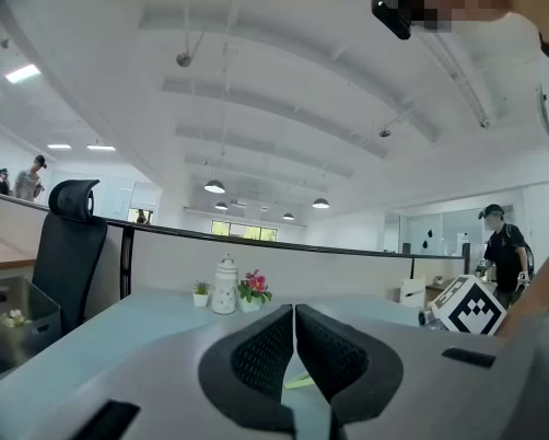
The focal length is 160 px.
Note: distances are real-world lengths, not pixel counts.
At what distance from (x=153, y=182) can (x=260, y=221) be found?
360.9cm

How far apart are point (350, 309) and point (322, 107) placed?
3.517m

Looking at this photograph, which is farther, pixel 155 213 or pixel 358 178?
pixel 358 178

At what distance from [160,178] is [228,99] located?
2.495 m

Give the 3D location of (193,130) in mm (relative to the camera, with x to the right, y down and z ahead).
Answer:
(-2103, -2269, 3765)

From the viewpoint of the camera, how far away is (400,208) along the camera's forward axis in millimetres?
3407

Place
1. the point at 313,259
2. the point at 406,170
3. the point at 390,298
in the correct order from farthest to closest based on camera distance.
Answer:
the point at 406,170 > the point at 390,298 > the point at 313,259

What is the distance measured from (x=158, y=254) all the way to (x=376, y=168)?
5.301m

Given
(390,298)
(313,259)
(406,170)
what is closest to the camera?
(313,259)

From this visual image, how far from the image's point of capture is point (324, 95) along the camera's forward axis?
100.43 inches

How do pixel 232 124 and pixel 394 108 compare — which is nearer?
pixel 394 108

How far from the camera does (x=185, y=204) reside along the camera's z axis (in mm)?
5623

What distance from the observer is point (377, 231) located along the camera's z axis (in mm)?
3926

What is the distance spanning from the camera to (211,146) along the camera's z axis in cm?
420.8

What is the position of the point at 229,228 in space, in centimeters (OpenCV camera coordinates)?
(-163.2, 28.9, 586.0)

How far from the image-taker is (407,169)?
3.231 m

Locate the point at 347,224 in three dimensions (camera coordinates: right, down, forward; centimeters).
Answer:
(235.5, 15.2, 503.8)

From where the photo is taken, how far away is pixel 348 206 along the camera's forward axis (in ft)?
16.901

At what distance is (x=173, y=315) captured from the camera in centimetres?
41.8

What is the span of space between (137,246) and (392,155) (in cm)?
508.7

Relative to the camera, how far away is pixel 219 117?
337.3 centimetres

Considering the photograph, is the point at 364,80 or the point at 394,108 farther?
the point at 394,108

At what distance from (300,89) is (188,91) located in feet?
6.871
